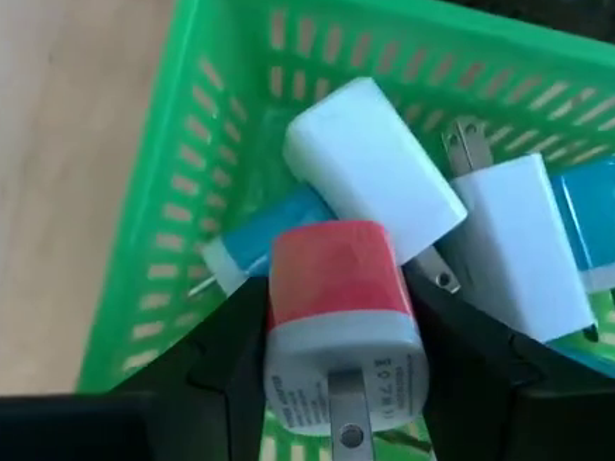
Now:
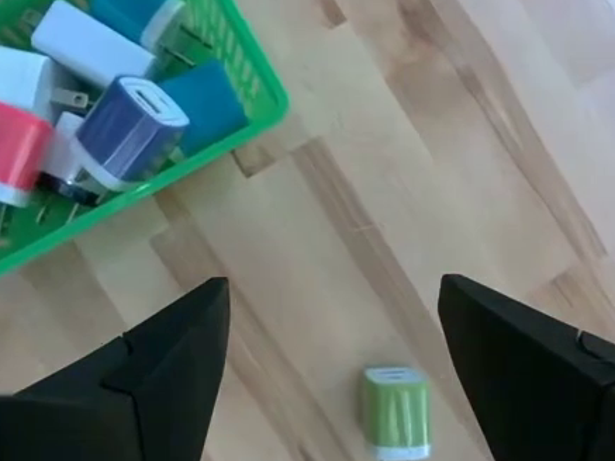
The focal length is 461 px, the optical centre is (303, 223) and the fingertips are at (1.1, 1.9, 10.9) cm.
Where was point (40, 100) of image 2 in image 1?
[412, 261]
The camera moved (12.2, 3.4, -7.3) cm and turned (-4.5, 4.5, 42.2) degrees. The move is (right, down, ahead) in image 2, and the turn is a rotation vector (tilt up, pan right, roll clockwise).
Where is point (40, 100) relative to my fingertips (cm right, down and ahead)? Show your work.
In image 1: (412, 261)
Lens distortion: small
Corrected for the turn = (412, 261) rotated by (4.5, -4.5, -42.2) degrees = (362, 158)
Disparity in x = 362 - 40 = 322 px
Pixels from centre = 362 - 303 = 59 px
Depth = (focal length × move right - pixels from centre × move ahead) / disparity = (461 × 12.2 - 59 × (-7.3)) / 322 = (5624.2 - (-430.7)) / 322 = 6054.9 / 322 = 18.8 cm
Right of the camera ≈ -10.9 cm
Down from the camera ≈ -5.1 cm
Offset = (right, down, depth) - fingertips = (-10.9, -5.1, 18.8) - (1.1, 1.9, 10.9) = (-12.0, -7.0, 7.9) cm
Between the fingers? no
